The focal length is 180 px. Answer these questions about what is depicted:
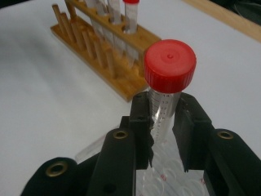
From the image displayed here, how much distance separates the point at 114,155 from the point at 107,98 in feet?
0.751

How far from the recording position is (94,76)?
0.315 m

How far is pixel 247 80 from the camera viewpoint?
0.976ft

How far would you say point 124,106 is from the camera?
27.7 centimetres

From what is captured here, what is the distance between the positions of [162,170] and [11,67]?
31.2 cm

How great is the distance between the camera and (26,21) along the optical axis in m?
0.413

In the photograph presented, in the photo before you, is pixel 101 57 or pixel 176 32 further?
pixel 176 32

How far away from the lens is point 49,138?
25.1 cm

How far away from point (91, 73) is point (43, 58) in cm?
10.2

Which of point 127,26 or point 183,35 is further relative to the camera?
point 183,35

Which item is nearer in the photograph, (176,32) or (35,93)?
(35,93)

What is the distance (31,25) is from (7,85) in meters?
0.168

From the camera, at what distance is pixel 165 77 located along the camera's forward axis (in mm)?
52

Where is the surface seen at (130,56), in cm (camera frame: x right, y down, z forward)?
(0.0, -6.6, 28.6)

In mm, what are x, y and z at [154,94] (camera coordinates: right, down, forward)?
(11, -2, 77)

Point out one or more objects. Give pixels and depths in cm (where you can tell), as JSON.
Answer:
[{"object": "tube", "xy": [167, 82], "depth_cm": 5.4}, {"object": "wooden rack", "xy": [103, 52]}]

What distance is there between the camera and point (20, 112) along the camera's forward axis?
0.276 meters

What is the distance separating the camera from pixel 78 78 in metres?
0.312
